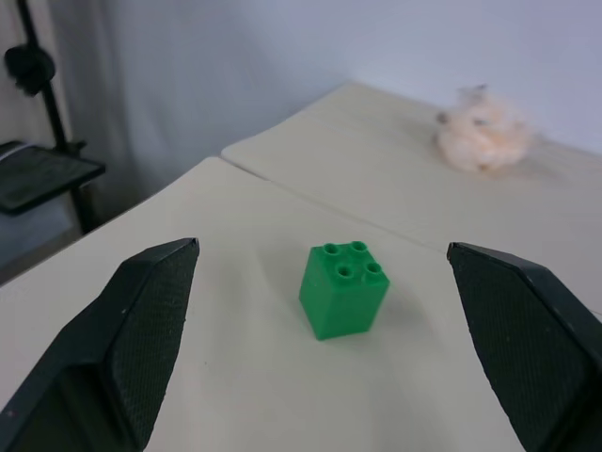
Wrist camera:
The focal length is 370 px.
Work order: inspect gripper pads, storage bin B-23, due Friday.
### Looking at this photo, what's the depth of the green cube near column 344, row 287? In cm, please. Digits only.
17.4

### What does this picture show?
A green block with round studs on top sits on a pale tabletop between two black gripper fingers, with a blurry pale pinkish object farther back.

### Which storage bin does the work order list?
B-23

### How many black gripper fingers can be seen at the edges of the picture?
Two

